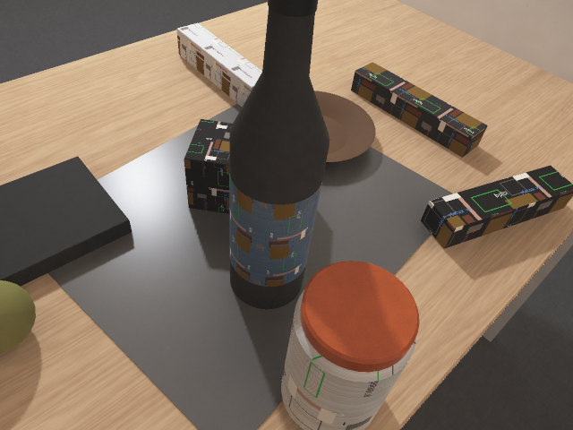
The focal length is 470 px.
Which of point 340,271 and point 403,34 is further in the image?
point 403,34

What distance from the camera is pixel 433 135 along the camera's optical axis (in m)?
0.677

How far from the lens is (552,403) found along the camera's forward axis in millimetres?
1177

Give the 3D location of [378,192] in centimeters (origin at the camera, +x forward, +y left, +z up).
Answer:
(59.5, -11.6, 2.9)

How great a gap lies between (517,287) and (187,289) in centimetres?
35.4

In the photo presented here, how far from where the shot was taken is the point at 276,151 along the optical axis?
32.5 centimetres

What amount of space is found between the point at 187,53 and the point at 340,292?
568 mm

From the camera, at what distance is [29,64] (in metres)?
1.991

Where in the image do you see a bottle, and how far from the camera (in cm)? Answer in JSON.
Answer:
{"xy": [277, 164], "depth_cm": 32.9}

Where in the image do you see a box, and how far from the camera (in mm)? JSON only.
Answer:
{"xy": [418, 108], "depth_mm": 674}

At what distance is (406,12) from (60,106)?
0.700m

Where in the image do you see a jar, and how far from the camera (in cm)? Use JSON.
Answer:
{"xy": [347, 346], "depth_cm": 29.3}

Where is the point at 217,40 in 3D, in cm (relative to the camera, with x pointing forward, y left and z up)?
(72.9, 10.8, 27.0)

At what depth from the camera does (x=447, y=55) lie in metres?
0.859

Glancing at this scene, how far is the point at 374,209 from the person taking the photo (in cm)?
57.4

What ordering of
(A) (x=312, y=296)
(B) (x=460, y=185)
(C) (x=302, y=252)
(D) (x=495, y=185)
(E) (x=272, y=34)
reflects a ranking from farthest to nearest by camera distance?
(B) (x=460, y=185) → (D) (x=495, y=185) → (C) (x=302, y=252) → (A) (x=312, y=296) → (E) (x=272, y=34)

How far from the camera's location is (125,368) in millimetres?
415

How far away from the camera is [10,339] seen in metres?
0.389

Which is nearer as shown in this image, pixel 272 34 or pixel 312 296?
pixel 272 34

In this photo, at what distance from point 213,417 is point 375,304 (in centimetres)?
18.0
